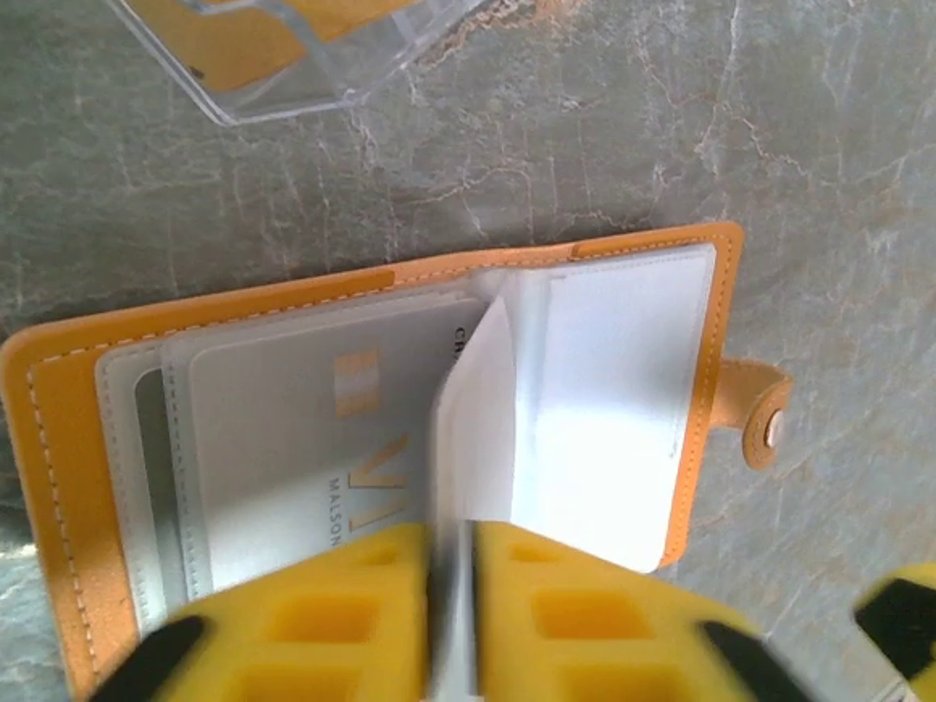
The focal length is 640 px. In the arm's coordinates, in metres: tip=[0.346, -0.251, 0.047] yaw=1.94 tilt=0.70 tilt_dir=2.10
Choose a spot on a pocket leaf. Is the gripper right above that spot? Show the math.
Pocket leaf: pixel (476, 413)
Going straight down, the gripper lands at: (368, 482)
Error right in the picture ~ 0.020 m
Error up in the picture ~ 0.010 m
Picture right, in the arm's axes = (cos(yaw), sin(yaw)) = (cos(1.94), sin(1.94)) = (-0.361, 0.933)
Picture up, in the arm's axes = (-sin(yaw), cos(yaw)) = (-0.933, -0.361)
Move = error right * picture right + error up * picture up = 0.020 * (-0.361, 0.933) + 0.010 * (-0.933, -0.361) = (-0.017, 0.015) m
New position = tip + move = (0.346, -0.251) + (-0.017, 0.015) = (0.329, -0.236) m
Length of the move = sqrt((-0.017)**2 + 0.015**2) = 0.023 m
Lined up (within 0.02 m)? 0.023 >= 0.02, so no
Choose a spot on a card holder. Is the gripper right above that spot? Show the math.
Card holder: pixel (57, 413)
Going straight down, the gripper lands at: (368, 482)
Error right in the picture ~ -0.042 m
Error up in the picture ~ 0.027 m
Picture right, in the arm's axes = (cos(yaw), sin(yaw)) = (cos(1.94), sin(1.94)) = (-0.361, 0.933)
Picture up, in the arm's axes = (-sin(yaw), cos(yaw)) = (-0.933, -0.361)
Move = error right * picture right + error up * picture up = -0.042 * (-0.361, 0.933) + 0.027 * (-0.933, -0.361) = (-0.010, -0.049) m
New position = tip + move = (0.346, -0.251) + (-0.010, -0.049) = (0.336, -0.300) m
Length of the move = sqrt((-0.010)**2 + (-0.049)**2) = 0.050 m
Lined up (within 0.02 m)? 0.050 >= 0.02, so no
